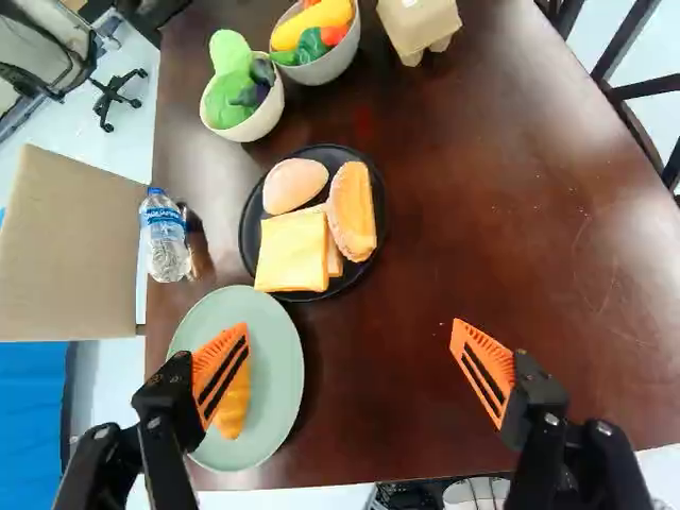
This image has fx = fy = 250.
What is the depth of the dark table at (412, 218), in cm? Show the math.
Physical span: about 57.1 cm
Edges: (412, 69), (412, 477)
Span in the image = 477 - 69 = 408 px
Distance = focal length * physical span / span in the image = 250 * 57.1 / 408 = 35.0 cm
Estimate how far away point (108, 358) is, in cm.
153.5
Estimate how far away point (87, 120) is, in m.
2.42
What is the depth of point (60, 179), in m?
0.60
